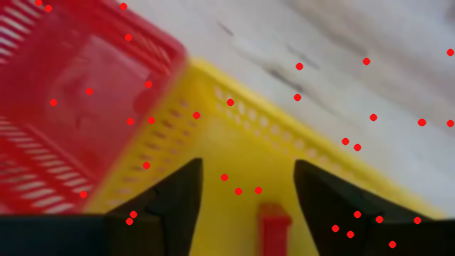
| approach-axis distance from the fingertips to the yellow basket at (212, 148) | 5.0 cm |
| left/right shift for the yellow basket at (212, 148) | left by 2.1 cm |
